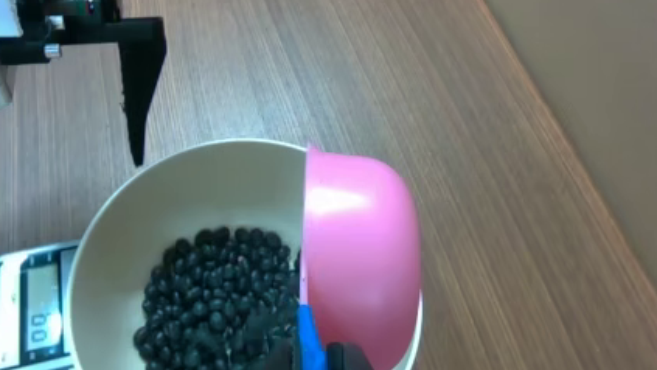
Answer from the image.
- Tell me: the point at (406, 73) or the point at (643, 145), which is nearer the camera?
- The point at (643, 145).
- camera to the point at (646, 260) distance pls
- 41.4 centimetres.
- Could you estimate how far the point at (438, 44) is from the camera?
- 50.5 centimetres.
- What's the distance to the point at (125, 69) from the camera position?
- 24.5 centimetres.
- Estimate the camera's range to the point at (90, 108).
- 39.5 centimetres.
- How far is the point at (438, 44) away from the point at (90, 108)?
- 32.9 centimetres.
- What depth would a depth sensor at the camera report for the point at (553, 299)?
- 38.1 centimetres.
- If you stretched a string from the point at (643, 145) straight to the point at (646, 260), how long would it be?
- 9.4 centimetres.
